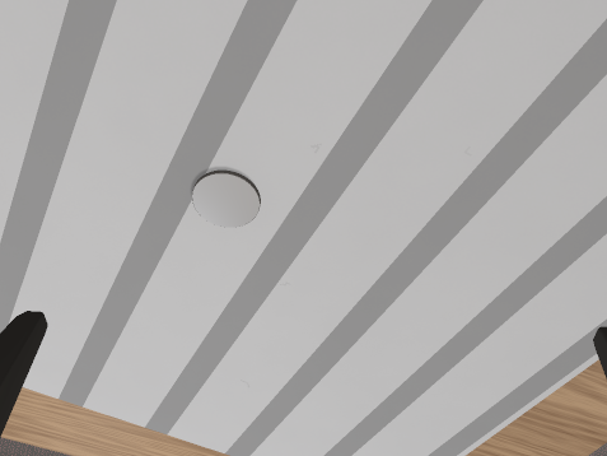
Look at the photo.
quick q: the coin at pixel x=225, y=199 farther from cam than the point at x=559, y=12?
yep
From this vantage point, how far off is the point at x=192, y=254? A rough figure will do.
224 mm
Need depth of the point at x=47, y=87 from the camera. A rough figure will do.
184 mm
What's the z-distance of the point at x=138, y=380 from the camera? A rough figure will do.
276 mm
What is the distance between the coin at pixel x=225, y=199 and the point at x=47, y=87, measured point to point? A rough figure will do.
64 mm
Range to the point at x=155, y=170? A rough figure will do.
201 mm
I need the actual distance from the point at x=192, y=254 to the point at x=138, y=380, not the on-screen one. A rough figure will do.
85 mm
